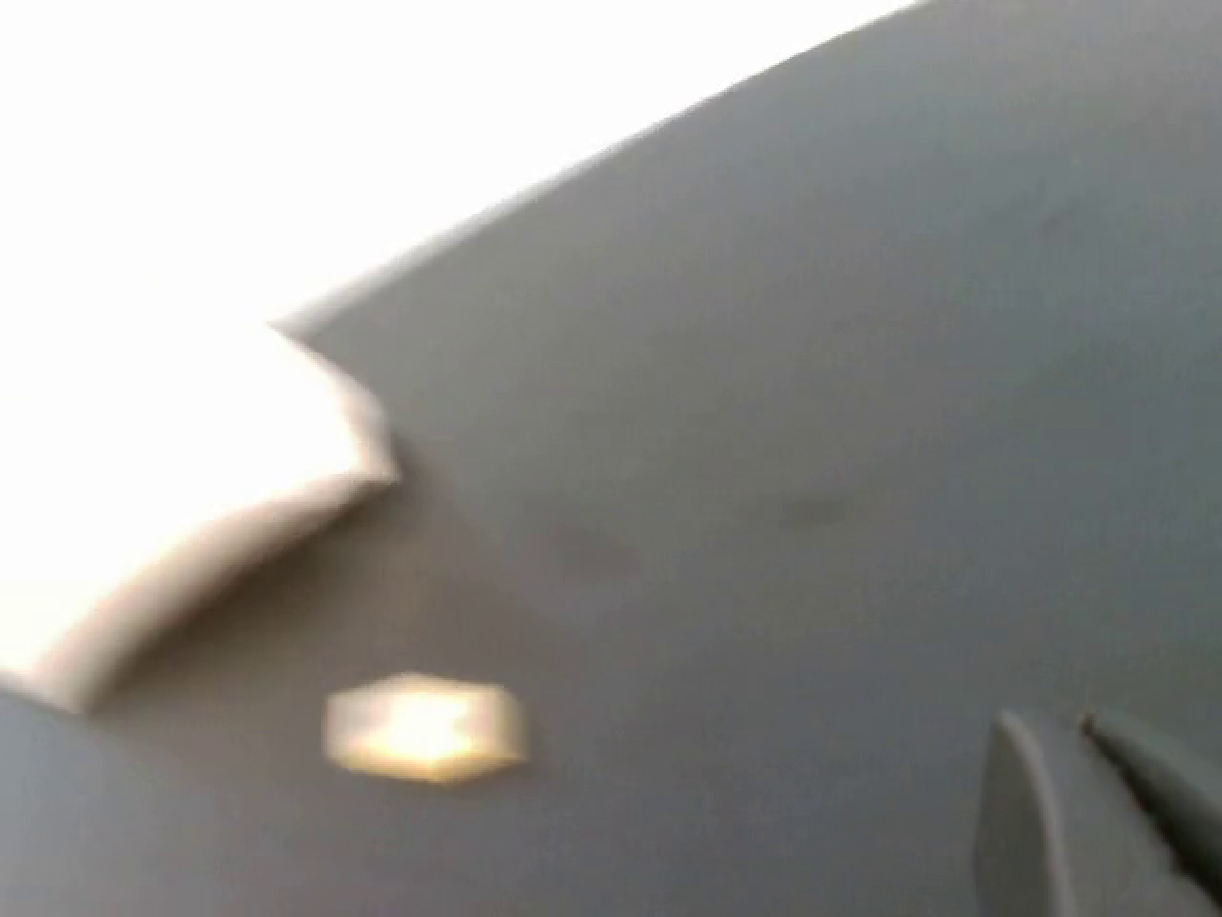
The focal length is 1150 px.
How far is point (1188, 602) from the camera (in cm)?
29.0
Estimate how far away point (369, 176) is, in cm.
58.3
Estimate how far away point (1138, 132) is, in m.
0.413
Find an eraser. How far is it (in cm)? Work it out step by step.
Position in the image: (422, 728)
Edge pixels: (418, 782), (433, 676)
Size in the image = √((433 - 418)² + (782 - 676)²) = 107 px
Actual size ≈ 3.6 cm
Depth = focal length · actual size / size in the image = 1150 · 3.6 / 107 = 38.7 cm
